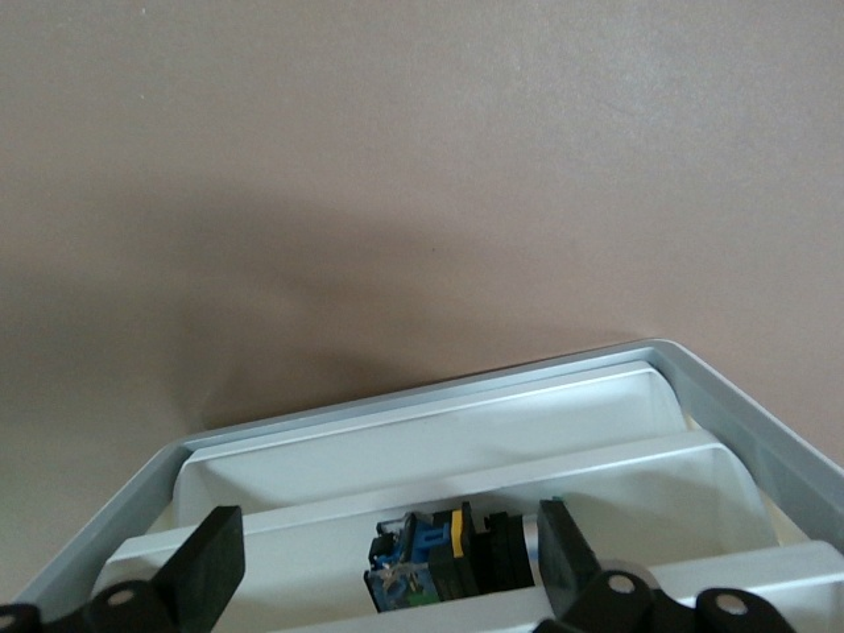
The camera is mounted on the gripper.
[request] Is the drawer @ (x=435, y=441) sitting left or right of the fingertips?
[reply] Right, that's it.
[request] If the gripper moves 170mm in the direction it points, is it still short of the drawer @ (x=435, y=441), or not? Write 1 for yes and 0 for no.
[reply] 0
